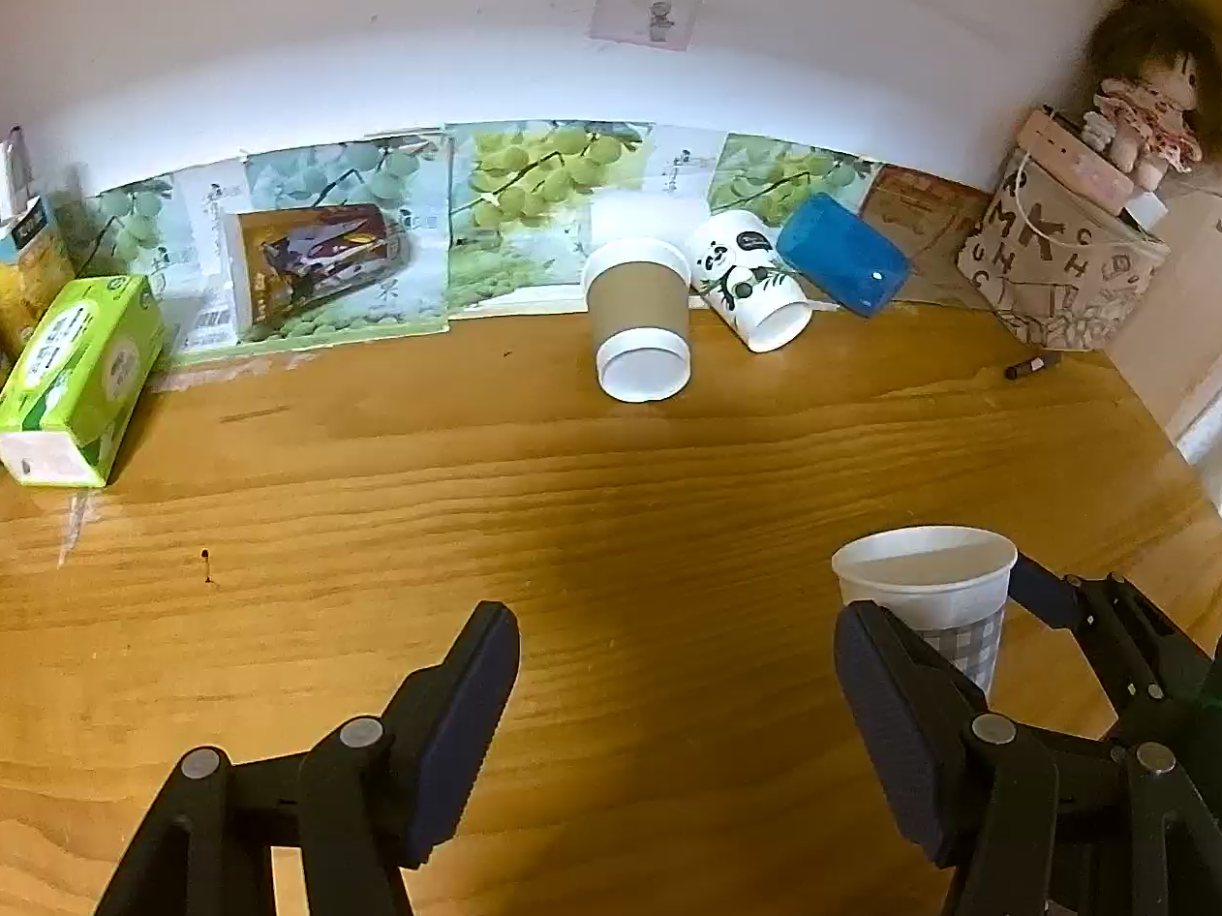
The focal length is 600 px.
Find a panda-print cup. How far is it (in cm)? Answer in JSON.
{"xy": [742, 277], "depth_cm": 37.7}
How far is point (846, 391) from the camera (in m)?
0.41
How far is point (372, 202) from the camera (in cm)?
36.6
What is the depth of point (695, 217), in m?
0.41
